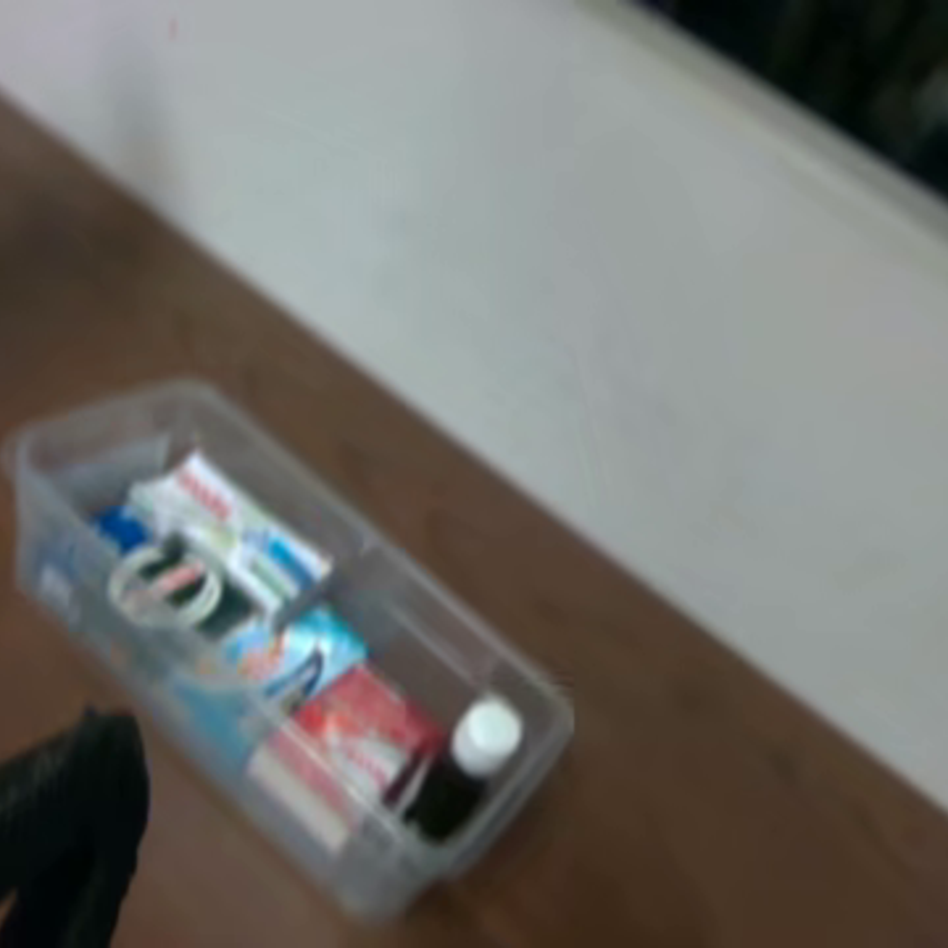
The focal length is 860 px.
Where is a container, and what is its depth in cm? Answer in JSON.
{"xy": [109, 446], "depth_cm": 49.4}
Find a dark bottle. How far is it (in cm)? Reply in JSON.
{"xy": [483, 741], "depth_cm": 41.5}
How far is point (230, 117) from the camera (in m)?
0.758
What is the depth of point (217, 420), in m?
0.525
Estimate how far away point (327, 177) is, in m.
0.738
